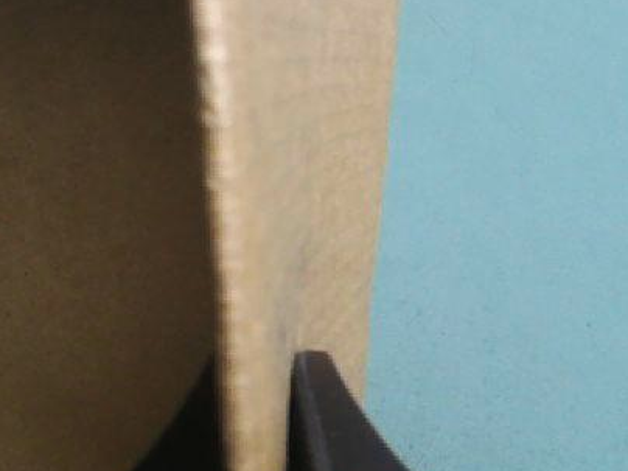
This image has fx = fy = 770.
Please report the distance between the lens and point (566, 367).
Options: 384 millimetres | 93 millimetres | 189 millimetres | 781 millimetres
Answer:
384 millimetres
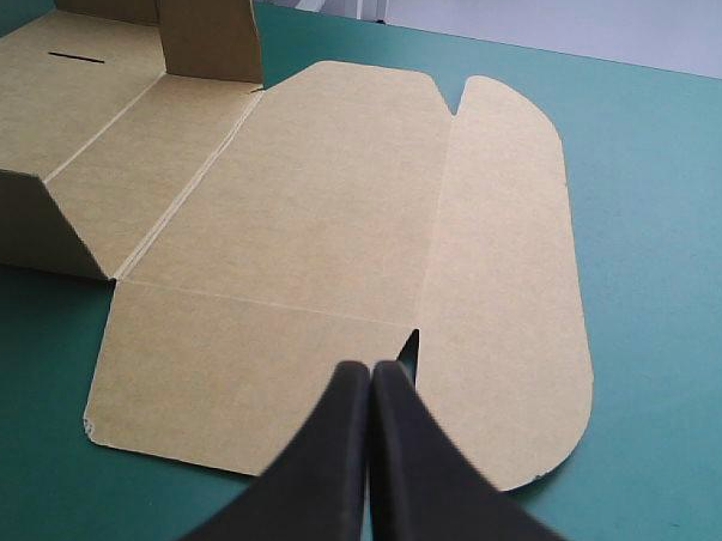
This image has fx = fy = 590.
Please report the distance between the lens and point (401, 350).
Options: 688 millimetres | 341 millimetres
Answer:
341 millimetres
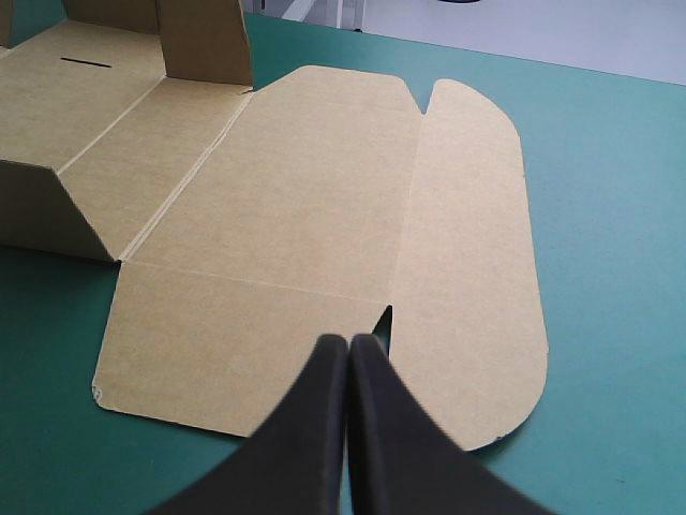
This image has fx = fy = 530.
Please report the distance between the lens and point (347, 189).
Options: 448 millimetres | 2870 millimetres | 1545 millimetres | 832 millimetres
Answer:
448 millimetres
